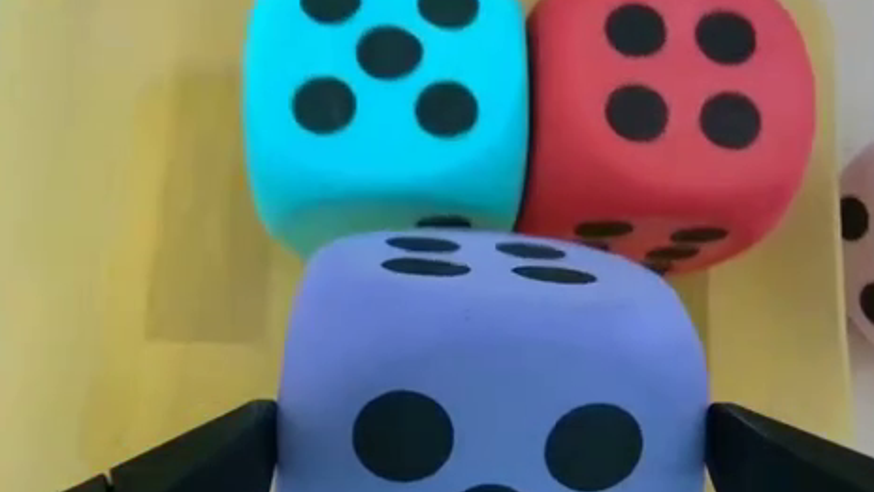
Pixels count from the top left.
[request] How far in front of the end effector tip, along its axis, is the cyan die at (383, 57)?
Options: 8.1 cm | 14.6 cm
[reply] 8.1 cm
[request] from the fingertips, is the yellow tray at (115, 287) under 11 cm away
Options: Yes | No
[reply] No
[request] Relative to the hand, does the red die at (671, 66) fall on the left or right?
Options: left | right
[reply] right
[request] Measure how far the purple die at (496, 374) is from the gripper's fingertips.
[reply] 1.4 cm
[request] How should I move — left/right, up/down — so the gripper aims at the cyan die at (383, 57)?
Options: 2.5 cm right; 6.4 cm down | 2.5 cm left; 6.4 cm up | 2.5 cm right; 6.4 cm up | 2.5 cm left; 6.4 cm down
[reply] 2.5 cm left; 6.4 cm up
